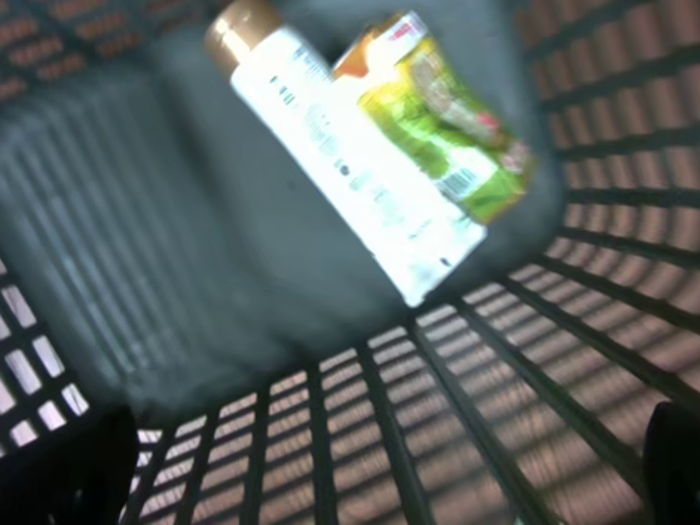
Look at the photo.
how far the basket near (659, 289) from gripper fingers
No need to be exact. Don't use digits. twenty centimetres
